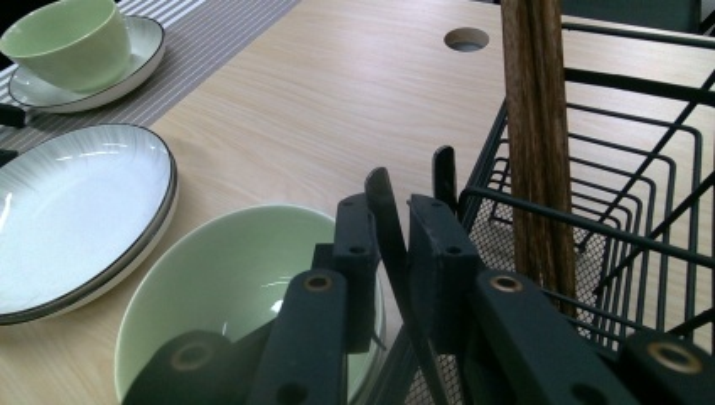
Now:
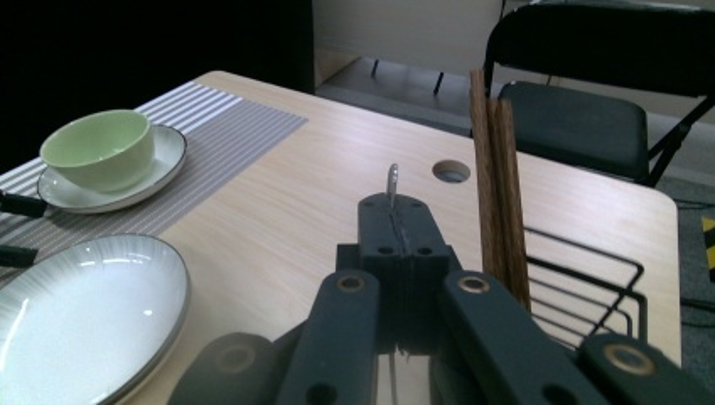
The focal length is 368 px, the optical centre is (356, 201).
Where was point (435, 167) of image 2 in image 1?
[448, 37]
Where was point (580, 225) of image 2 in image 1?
hidden
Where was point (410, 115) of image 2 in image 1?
hidden
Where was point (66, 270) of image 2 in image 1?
[46, 165]
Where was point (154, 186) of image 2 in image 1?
[132, 78]
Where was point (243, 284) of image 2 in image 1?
[236, 170]
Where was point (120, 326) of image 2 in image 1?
[108, 216]
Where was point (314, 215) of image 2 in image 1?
[311, 96]
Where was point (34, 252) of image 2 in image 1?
[13, 153]
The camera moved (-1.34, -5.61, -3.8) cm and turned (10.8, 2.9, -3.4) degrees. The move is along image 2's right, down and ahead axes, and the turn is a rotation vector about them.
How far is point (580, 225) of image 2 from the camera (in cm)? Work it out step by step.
Match in image 1: hidden, so can't triangulate
Depth: about 40.6 cm
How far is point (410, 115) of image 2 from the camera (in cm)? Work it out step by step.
Match in image 1: hidden, so can't triangulate
Depth: about 183.8 cm
